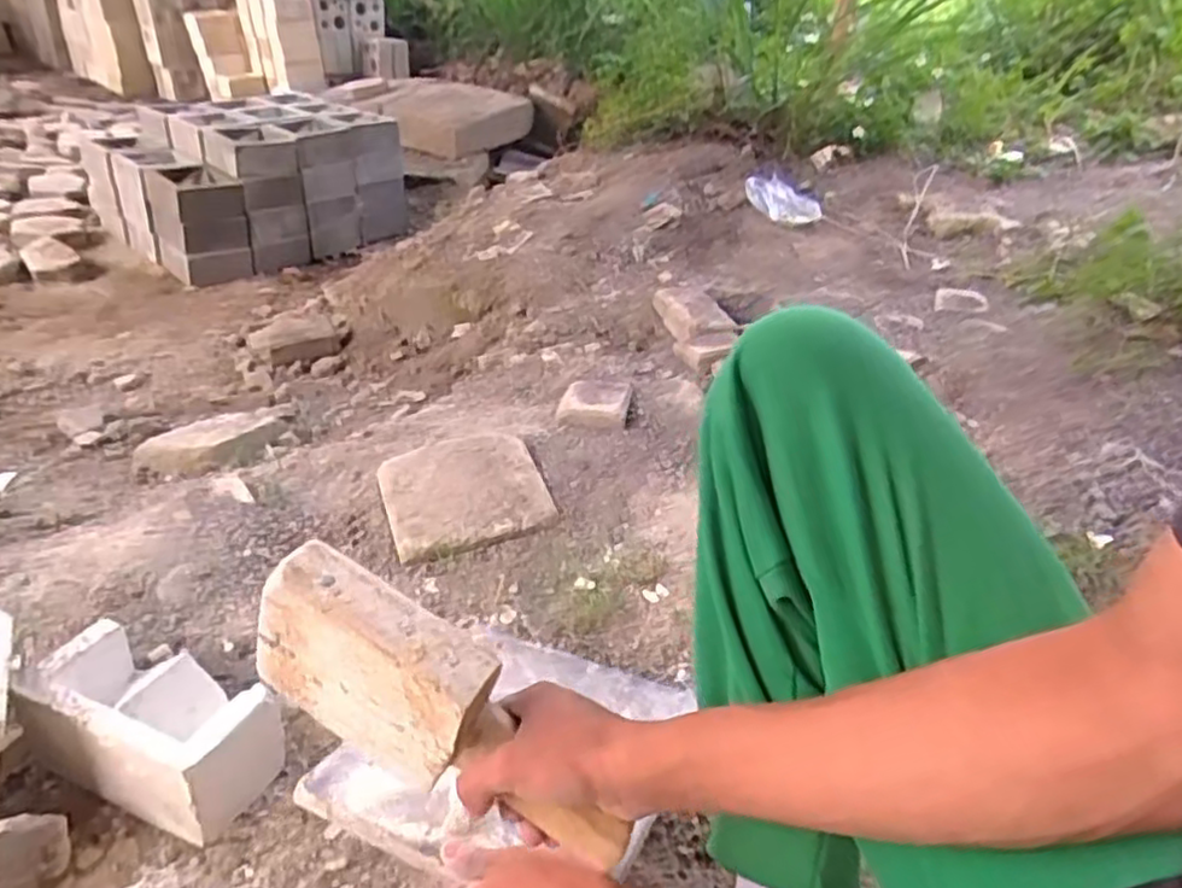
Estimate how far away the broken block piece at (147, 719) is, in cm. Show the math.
Edges: (21, 669), (268, 786)
Actual span ~ 24.6 cm
Apparent span = sqrt((268 - 21)**2 + (786 - 669)**2) = 273 px
Focal length ~ 780 px
Depth = focal length * actual span / apparent span = 780 * 24.6 / 273 = 70.3 cm
